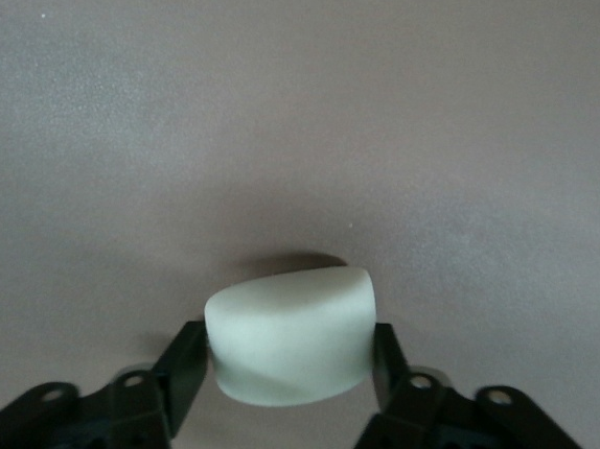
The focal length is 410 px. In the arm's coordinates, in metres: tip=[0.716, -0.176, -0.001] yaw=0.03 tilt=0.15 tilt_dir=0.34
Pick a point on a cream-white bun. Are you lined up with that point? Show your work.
Cream-white bun: pixel (289, 335)
Where the gripper would land: (287, 355)
Error right in the image ≈ -0.001 m
Error up in the image ≈ 0.021 m
Image right, in the arm's axes = (cos(yaw), sin(yaw)) = (cos(0.03), sin(0.03)) = (1.000, 0.030)
Image up, in the arm's axes = (-sin(yaw), cos(yaw)) = (-0.030, 1.000)
Move = error right * image right + error up * image up = -0.001 * (1.000, 0.030) + 0.021 * (-0.030, 1.000) = (-0.002, 0.021) m
Goal = tip + move = (0.716, -0.176) + (-0.002, 0.021) = (0.714, -0.155) m
Distance to move = sqrt((-0.002)^2 + 0.021^2) = 0.021 m
Lined up (within 0.02 m)? 0.021 >= 0.02, so no
